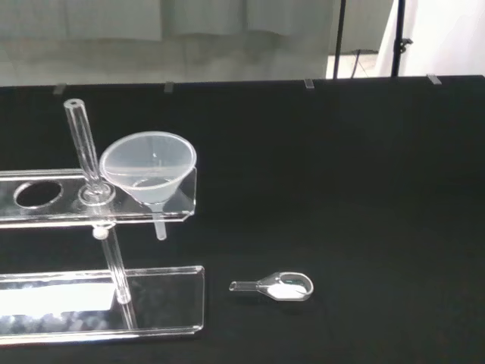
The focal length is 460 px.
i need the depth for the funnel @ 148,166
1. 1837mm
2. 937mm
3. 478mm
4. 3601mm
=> 3. 478mm
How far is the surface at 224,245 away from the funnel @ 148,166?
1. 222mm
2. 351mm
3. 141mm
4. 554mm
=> 1. 222mm
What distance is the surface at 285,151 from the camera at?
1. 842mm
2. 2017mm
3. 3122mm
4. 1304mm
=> 1. 842mm
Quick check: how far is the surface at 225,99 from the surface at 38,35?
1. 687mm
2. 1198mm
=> 1. 687mm
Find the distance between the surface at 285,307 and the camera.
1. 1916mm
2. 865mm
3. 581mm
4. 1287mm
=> 3. 581mm
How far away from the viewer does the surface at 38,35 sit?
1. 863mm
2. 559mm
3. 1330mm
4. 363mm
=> 3. 1330mm
